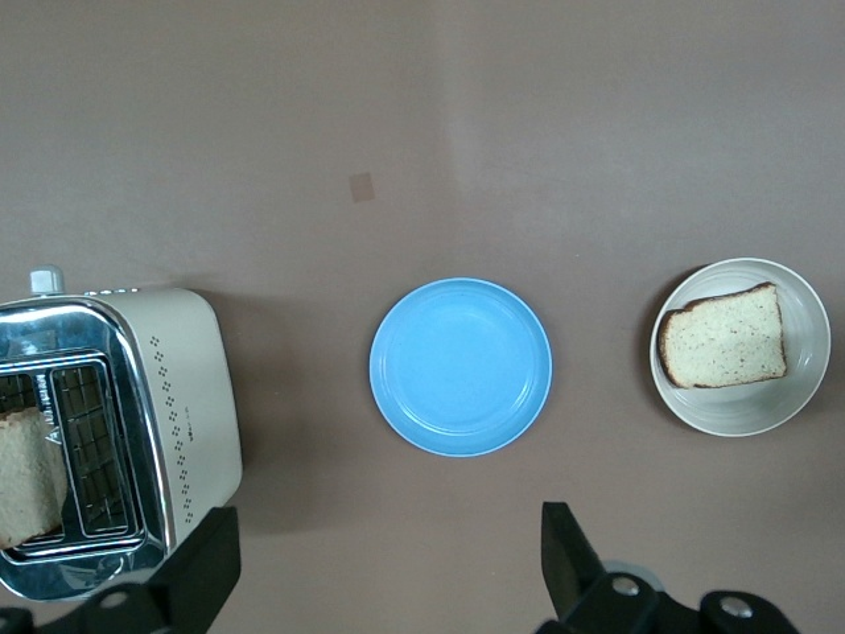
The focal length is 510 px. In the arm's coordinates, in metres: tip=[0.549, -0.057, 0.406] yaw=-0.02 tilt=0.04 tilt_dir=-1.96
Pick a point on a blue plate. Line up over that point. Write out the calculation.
Blue plate: pixel (462, 353)
Spot straight below the gripper: (422, 334)
Gap right in the picture ~ 0.043 m
Gap up in the picture ~ -0.023 m
Picture right, in the arm's axes = (cos(yaw), sin(yaw)) = (cos(-0.02), sin(-0.02)) = (1.000, -0.020)
Picture up, in the arm's axes = (-sin(yaw), cos(yaw)) = (0.020, 1.000)
Move = gap right * picture right + gap up * picture up = 0.043 * (1.000, -0.020) + (-0.023) * (0.020, 1.000) = (0.043, -0.024) m
Target = tip + move = (0.549, -0.057) + (0.043, -0.024) = (0.592, -0.081) m
Distance to move = sqrt(0.043**2 + (-0.024)**2) = 0.049 m
Lined up already (within 0.02 m)? 0.049 >= 0.02, so no
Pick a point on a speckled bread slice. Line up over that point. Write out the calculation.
Speckled bread slice: pixel (33, 476)
Spot straight below the gripper: (422, 334)
Gap right in the picture ~ -0.312 m
Gap up in the picture ~ -0.084 m
Picture right, in the arm's axes = (cos(yaw), sin(yaw)) = (cos(-0.02), sin(-0.02)) = (1.000, -0.020)
Picture up, in the arm's axes = (-sin(yaw), cos(yaw)) = (0.020, 1.000)
Move = gap right * picture right + gap up * picture up = -0.312 * (1.000, -0.020) + (-0.084) * (0.020, 1.000) = (-0.314, -0.078) m
Target = tip + move = (0.549, -0.057) + (-0.314, -0.078) = (0.235, -0.135) m
Distance to move = sqrt((-0.314)**2 + (-0.078)**2) = 0.324 m
Lined up already (within 0.02 m)? 0.324 >= 0.02, so no
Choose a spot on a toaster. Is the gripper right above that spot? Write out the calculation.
Toaster: pixel (122, 369)
Spot straight below the gripper: (422, 334)
Gap right in the picture ~ -0.232 m
Gap up in the picture ~ 0.002 m
Picture right, in the arm's axes = (cos(yaw), sin(yaw)) = (cos(-0.02), sin(-0.02)) = (1.000, -0.020)
Picture up, in the arm's axes = (-sin(yaw), cos(yaw)) = (0.020, 1.000)
Move = gap right * picture right + gap up * picture up = -0.232 * (1.000, -0.020) + 0.002 * (0.020, 1.000) = (-0.232, 0.007) m
Target = tip + move = (0.549, -0.057) + (-0.232, 0.007) = (0.317, -0.050) m
Distance to move = sqrt((-0.232)**2 + 0.007**2) = 0.232 m
Lined up (within 0.02 m)? 0.232 >= 0.02, so no
